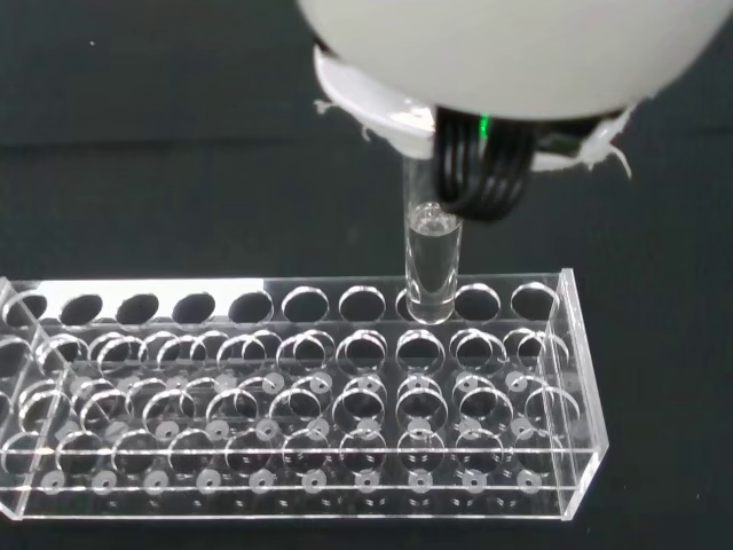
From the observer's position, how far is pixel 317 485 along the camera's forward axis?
31.1 centimetres

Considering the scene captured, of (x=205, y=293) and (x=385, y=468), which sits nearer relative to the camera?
(x=385, y=468)

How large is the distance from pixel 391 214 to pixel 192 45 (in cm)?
23.1

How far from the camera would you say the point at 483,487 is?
309 millimetres

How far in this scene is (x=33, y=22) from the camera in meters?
0.560

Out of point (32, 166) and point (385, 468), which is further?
point (32, 166)

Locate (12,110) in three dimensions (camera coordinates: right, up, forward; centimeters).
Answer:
(-24.8, 11.5, 49.0)

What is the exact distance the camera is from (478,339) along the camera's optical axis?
0.352 metres

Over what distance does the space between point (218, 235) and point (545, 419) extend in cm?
21.1

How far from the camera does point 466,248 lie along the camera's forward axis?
0.397 meters

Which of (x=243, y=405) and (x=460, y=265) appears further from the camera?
(x=460, y=265)

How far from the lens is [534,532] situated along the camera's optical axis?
298 mm

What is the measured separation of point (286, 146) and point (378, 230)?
0.096 m

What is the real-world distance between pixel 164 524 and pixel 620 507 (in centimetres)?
19.7

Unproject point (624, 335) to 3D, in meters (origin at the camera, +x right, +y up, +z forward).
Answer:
(0.129, -0.030, 0.357)

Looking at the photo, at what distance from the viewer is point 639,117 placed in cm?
46.0

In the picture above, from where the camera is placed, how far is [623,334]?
14.08 inches

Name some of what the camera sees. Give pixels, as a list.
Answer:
- test tube (434,267)
- clear rack (299,391)
